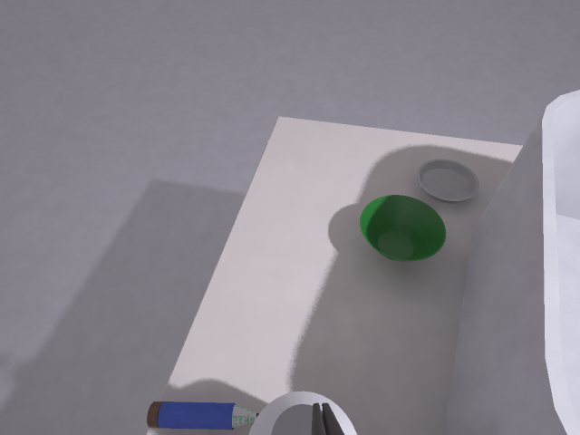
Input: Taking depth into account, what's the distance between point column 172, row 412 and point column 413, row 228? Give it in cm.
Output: 28.0
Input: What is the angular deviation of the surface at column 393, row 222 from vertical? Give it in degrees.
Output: 34
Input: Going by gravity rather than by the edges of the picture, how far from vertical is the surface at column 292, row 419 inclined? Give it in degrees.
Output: 90
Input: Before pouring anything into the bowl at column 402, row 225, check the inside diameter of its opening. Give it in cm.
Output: 8.0
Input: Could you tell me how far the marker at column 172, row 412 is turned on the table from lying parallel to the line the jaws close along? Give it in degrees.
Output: 2
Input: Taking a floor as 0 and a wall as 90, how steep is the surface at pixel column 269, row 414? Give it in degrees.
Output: 55
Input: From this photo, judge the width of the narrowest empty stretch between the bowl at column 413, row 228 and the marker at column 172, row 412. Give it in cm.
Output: 16.8
